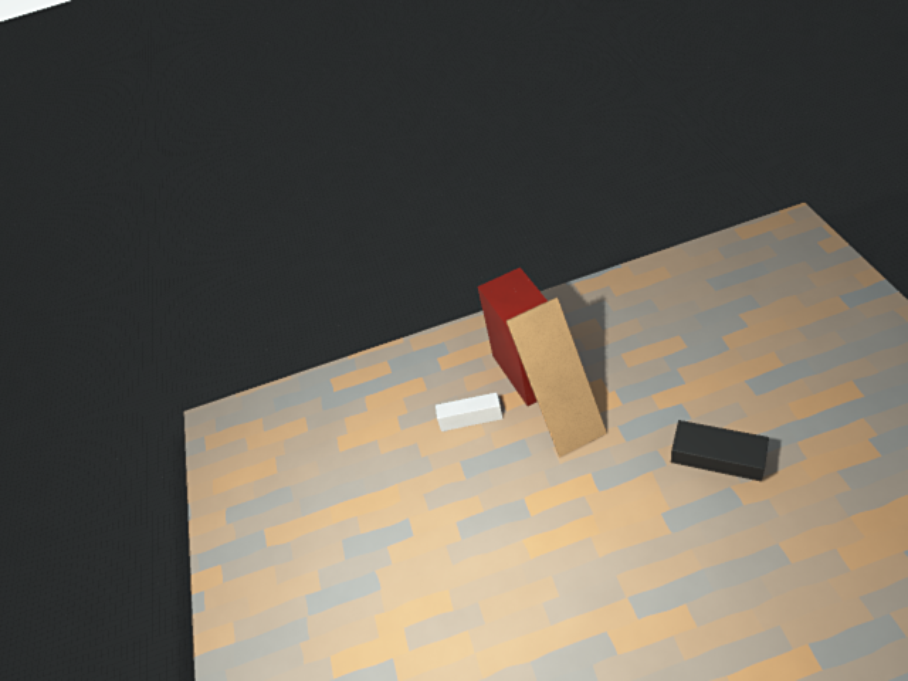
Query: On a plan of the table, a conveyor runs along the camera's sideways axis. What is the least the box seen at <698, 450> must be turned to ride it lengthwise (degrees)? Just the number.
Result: 21
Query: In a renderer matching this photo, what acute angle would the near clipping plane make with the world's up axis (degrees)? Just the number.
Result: 47
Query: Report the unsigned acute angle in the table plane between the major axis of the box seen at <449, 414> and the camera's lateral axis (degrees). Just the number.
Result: 7
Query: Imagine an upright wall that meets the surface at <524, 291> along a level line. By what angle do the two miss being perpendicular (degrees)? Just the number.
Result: 0
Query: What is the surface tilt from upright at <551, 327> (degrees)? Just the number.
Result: 32
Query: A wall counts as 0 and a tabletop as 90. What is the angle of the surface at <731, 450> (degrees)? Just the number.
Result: 90
